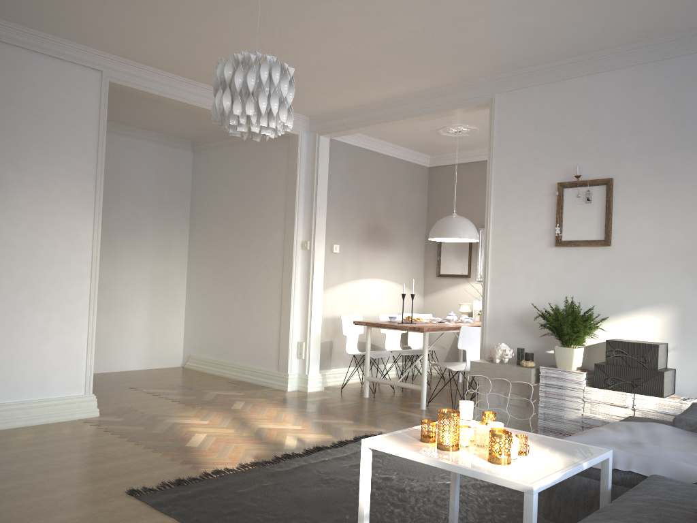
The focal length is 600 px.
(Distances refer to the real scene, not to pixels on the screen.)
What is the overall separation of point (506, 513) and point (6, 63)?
14.1ft

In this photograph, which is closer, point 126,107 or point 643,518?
point 643,518

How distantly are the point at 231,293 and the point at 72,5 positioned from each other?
3.64 meters

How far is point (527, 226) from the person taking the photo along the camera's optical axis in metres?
4.57

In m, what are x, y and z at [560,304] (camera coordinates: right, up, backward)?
(1.53, -0.24, -4.37)

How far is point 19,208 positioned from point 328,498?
9.79 feet

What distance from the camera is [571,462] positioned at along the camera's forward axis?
7.10 feet

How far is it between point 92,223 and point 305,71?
204 centimetres

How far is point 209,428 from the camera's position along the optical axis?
445 cm

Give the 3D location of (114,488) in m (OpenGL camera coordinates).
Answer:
(-1.21, -1.12, -3.11)

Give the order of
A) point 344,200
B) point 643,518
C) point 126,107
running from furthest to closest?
point 344,200 → point 126,107 → point 643,518

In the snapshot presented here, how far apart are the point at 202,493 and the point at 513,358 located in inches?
101

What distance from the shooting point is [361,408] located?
538 centimetres

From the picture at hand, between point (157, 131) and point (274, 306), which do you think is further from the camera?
point (157, 131)

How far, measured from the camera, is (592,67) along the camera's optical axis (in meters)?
4.25

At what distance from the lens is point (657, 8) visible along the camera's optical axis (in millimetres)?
3514

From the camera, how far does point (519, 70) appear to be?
15.0ft

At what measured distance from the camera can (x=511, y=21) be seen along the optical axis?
3765 millimetres

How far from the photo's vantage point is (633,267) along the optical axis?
4038mm

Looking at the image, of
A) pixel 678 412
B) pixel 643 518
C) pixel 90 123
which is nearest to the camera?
pixel 643 518

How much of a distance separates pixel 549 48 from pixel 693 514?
3.26 meters

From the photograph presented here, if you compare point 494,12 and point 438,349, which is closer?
point 494,12

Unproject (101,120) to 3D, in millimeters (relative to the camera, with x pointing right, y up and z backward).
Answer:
(-1909, 1161, -4669)
